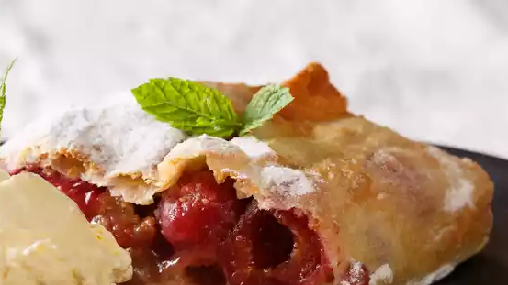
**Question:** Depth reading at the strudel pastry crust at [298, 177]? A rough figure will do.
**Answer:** about 14 inches

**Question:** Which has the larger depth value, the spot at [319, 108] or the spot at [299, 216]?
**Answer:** the spot at [319, 108]

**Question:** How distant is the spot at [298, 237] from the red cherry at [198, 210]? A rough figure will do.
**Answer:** about 1 inch

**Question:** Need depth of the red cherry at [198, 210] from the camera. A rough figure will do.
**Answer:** about 14 inches

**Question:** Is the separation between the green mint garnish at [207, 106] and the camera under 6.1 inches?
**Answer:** no

